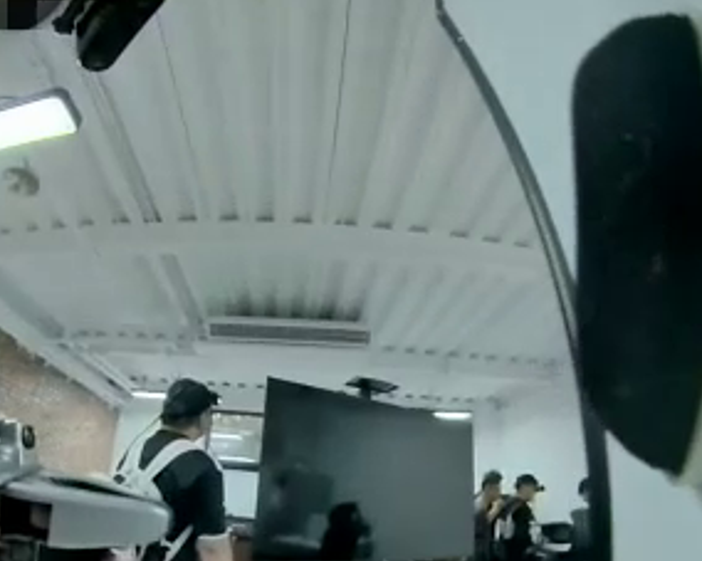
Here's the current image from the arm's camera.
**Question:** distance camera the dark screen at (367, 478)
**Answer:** About 143 cm

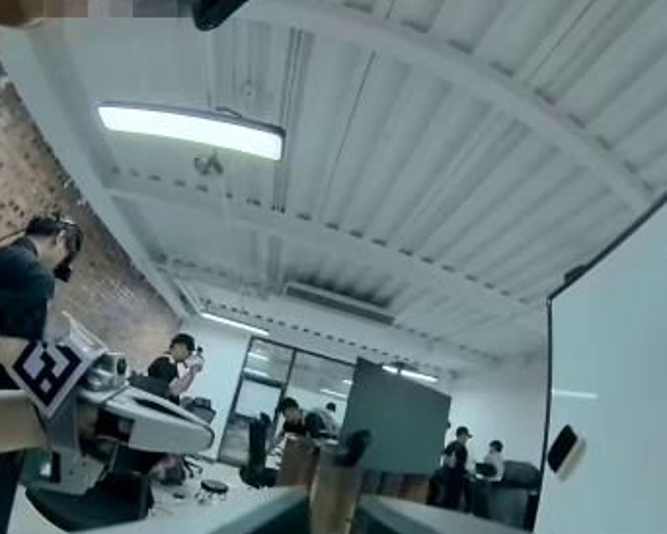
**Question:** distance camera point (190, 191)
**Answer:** About 270 cm

